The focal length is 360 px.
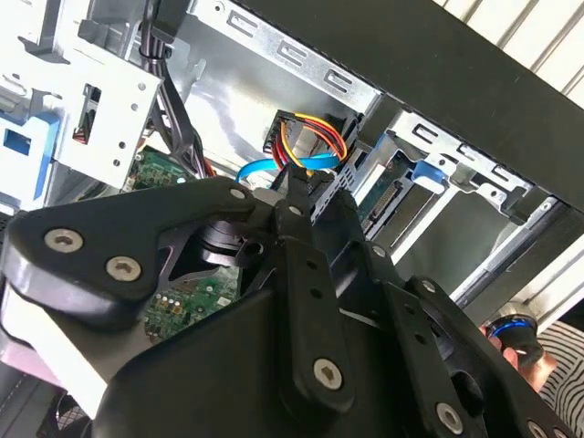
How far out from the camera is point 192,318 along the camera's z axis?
0.426 m

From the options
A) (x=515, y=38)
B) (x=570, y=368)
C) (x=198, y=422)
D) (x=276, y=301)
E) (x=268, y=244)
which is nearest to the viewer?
(x=198, y=422)

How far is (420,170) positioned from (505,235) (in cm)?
6.4

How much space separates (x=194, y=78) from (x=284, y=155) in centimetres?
11.5

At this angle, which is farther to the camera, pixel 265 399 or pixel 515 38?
pixel 515 38

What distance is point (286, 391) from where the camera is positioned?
0.202ft

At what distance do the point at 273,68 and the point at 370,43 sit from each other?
18.3 cm

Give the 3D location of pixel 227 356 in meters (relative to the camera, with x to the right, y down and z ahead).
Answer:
(-0.011, 0.025, 0.066)

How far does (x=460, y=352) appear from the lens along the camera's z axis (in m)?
0.100

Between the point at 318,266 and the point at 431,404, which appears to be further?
the point at 318,266

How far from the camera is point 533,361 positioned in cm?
42.0

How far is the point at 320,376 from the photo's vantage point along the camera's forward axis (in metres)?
0.063

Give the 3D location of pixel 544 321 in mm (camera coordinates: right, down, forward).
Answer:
(326, 134, 460)

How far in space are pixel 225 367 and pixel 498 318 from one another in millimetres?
462

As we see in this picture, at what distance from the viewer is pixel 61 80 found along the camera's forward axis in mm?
155

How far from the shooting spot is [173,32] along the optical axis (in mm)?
142

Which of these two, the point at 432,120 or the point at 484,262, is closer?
the point at 432,120

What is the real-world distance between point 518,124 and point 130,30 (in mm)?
181

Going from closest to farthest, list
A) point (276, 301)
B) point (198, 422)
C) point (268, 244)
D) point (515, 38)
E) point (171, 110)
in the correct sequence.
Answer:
point (198, 422)
point (276, 301)
point (268, 244)
point (171, 110)
point (515, 38)

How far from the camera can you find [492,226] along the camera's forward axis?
8.50 inches

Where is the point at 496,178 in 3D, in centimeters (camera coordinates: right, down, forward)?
(10.0, -1.9, 17.4)

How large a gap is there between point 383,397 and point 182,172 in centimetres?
29.5

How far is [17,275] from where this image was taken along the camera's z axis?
2.46 inches
